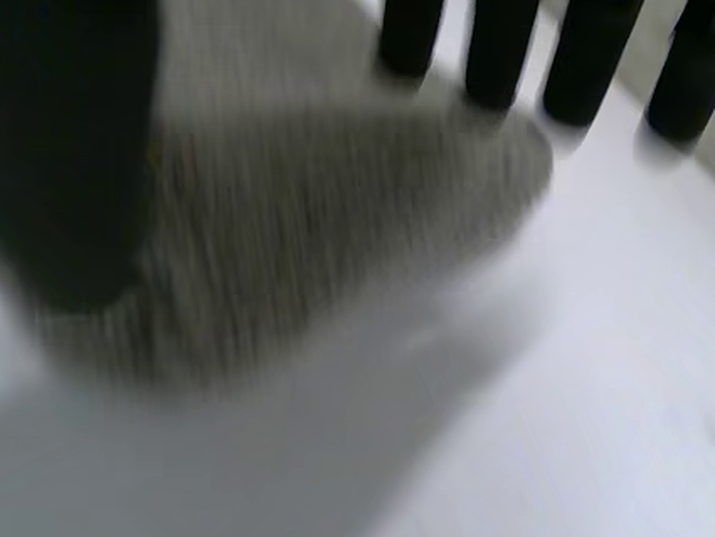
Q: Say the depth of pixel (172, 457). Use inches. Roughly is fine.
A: About 5 inches.
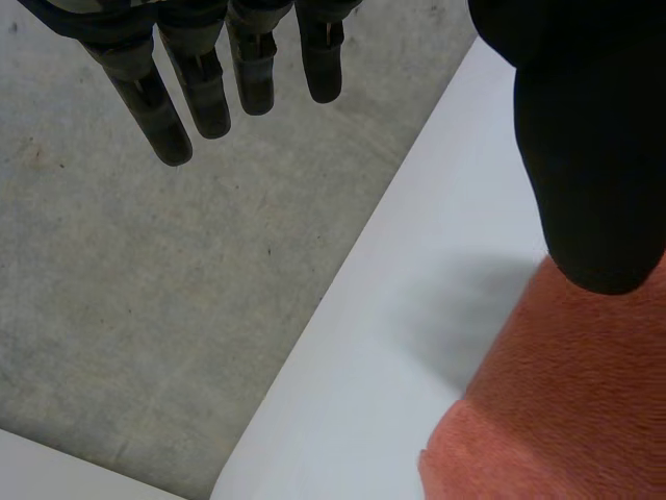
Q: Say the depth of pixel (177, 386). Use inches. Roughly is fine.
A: About 22 inches.
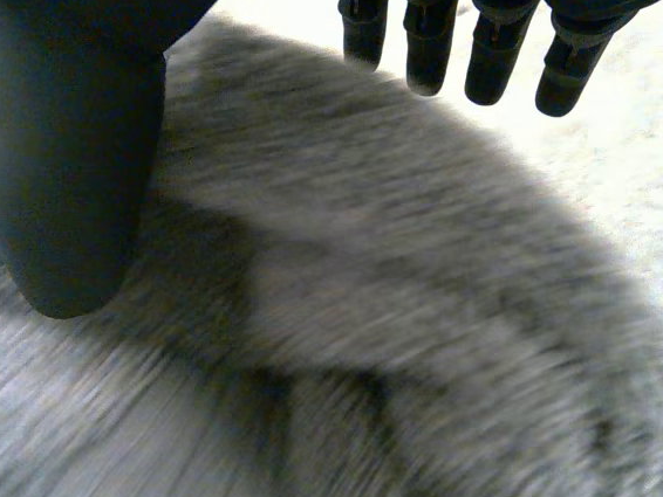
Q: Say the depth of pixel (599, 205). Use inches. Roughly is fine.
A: About 20 inches.
